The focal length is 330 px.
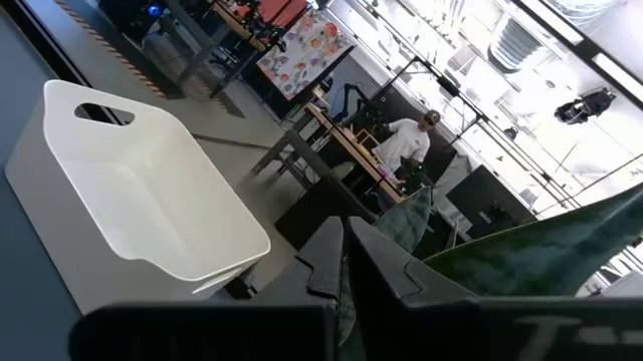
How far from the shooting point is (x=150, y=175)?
0.360 metres

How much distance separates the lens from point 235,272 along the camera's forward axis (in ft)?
0.848

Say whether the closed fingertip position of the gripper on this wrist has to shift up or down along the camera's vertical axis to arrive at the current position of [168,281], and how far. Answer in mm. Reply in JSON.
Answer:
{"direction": "down", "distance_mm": 44}

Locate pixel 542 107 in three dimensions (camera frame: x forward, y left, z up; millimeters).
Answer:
(3369, -2312, 737)

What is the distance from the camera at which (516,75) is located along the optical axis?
347.3cm

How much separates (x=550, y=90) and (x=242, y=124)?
327.3 centimetres

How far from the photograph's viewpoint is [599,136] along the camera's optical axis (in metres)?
3.148

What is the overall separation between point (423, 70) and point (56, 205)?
11.481 ft

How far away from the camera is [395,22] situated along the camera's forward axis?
14.605 feet

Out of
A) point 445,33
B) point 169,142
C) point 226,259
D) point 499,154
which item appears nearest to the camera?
point 226,259

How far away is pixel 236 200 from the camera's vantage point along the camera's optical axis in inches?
12.85

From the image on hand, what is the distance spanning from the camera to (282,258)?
7.638 feet

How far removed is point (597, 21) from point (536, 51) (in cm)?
64.3

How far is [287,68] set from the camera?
476.9 cm

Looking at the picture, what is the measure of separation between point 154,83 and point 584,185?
13.592 ft

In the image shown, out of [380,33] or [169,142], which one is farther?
[380,33]

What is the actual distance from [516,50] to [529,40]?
19.2 centimetres

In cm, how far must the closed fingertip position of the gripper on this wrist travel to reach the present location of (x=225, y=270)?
15.4

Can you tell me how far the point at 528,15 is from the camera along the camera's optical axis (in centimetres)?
216.3

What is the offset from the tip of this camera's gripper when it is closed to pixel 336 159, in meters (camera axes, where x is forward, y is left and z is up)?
(2.843, -0.138, 0.187)

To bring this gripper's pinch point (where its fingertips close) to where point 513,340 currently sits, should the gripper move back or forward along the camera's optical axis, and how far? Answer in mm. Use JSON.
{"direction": "back", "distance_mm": 74}

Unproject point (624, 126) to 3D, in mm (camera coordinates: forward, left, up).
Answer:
(2936, -2765, 469)

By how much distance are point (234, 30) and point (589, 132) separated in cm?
364.0

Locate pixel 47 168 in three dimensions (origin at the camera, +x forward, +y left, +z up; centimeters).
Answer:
(22.5, 18.9, 0.7)

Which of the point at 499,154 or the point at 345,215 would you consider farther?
the point at 499,154

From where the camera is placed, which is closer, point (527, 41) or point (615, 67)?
point (615, 67)

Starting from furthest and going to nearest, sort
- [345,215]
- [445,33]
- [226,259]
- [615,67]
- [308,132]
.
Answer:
[445,33], [308,132], [345,215], [615,67], [226,259]
